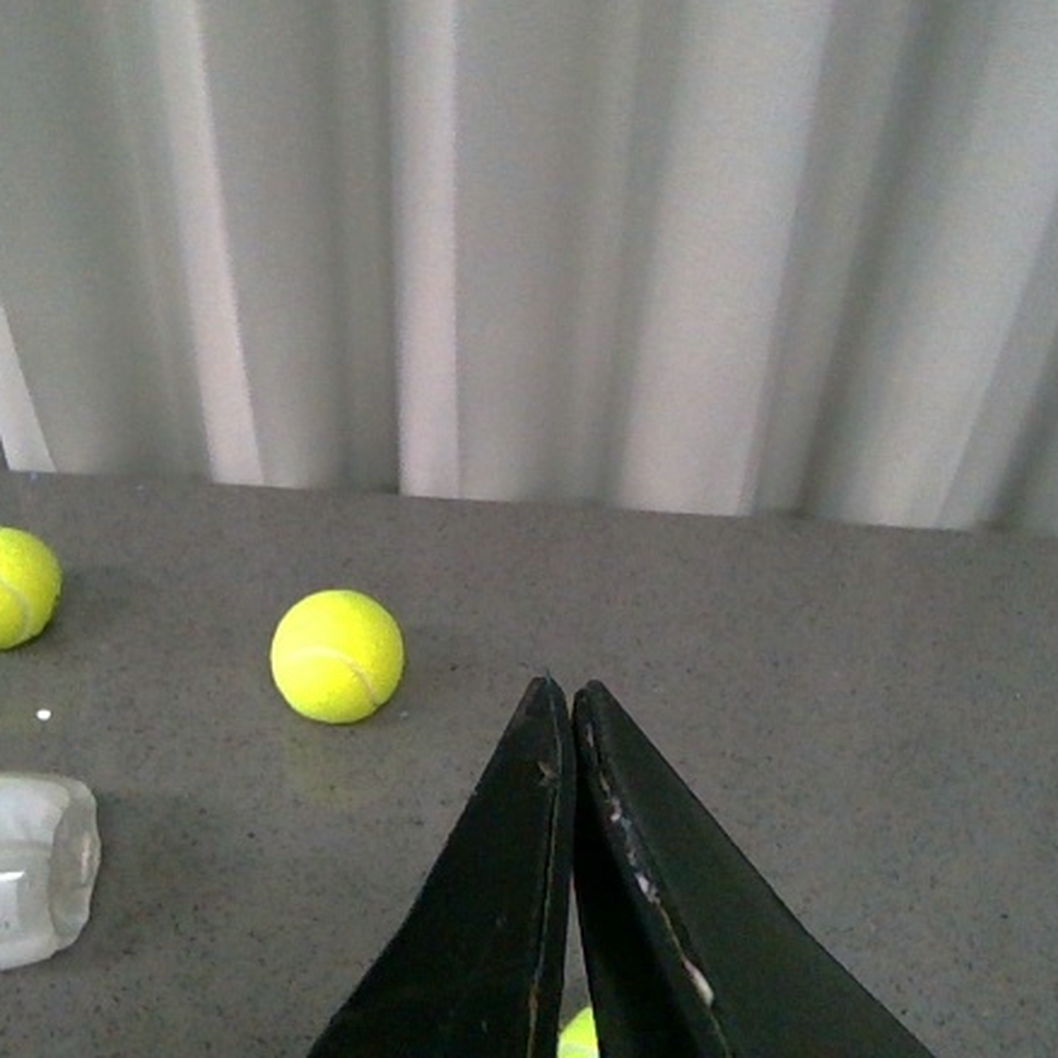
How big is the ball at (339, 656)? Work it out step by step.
Physical size ≈ 6.7 cm
Edges: (271, 656), (403, 656)
Size in the image = 403 - 271 = 132 px
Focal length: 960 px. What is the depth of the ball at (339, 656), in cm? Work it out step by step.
Depth = focal length * physical size / size in the image = 960 * 6.7 / 132 = 48.7 cm
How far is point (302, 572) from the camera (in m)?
0.61
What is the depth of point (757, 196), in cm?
56.6
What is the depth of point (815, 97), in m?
0.53
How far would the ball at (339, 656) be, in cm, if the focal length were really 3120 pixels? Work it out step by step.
Depth = focal length * physical size / size in the image = 3120 * 6.7 / 132 = 158.4 cm
